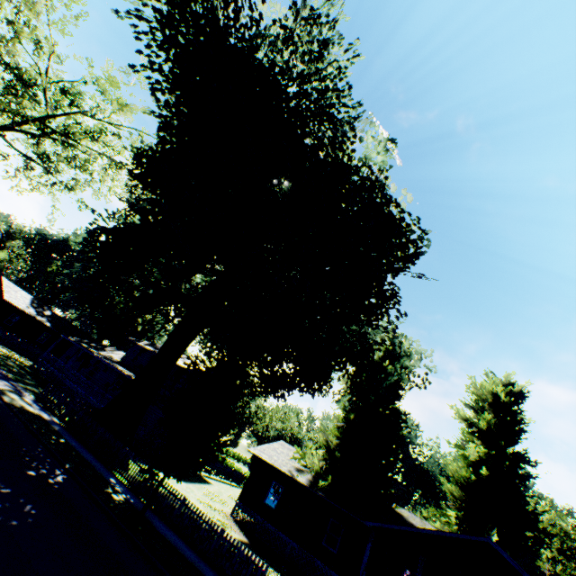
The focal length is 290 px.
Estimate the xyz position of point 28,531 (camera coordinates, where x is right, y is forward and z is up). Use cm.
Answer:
(-709, 786, -664)

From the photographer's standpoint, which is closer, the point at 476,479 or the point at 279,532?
the point at 279,532

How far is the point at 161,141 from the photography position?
58.5 ft

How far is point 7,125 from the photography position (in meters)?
21.7

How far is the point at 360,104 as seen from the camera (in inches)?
616

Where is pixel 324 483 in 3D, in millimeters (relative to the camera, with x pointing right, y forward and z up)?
(2867, 22656, -15399)

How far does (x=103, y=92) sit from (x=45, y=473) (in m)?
24.3

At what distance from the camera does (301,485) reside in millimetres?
22141

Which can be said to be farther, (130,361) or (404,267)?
(130,361)

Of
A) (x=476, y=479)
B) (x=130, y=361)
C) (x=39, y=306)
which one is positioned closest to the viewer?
(x=476, y=479)

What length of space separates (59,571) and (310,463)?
21.0 meters

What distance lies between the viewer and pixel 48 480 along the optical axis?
11117 mm

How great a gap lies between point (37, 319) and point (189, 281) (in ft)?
124

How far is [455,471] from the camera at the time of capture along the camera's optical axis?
29359 millimetres

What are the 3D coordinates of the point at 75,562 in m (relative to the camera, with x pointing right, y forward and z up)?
(-5.75, 7.77, -7.42)

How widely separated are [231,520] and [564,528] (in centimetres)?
5059

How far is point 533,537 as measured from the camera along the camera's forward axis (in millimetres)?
25516

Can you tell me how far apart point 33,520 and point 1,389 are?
14357 mm

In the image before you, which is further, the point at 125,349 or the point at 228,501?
the point at 125,349

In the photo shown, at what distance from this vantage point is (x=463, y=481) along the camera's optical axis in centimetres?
2794

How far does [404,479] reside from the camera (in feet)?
240

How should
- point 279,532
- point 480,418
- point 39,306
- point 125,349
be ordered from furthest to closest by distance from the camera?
point 125,349
point 39,306
point 480,418
point 279,532

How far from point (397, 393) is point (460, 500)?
12.7 meters
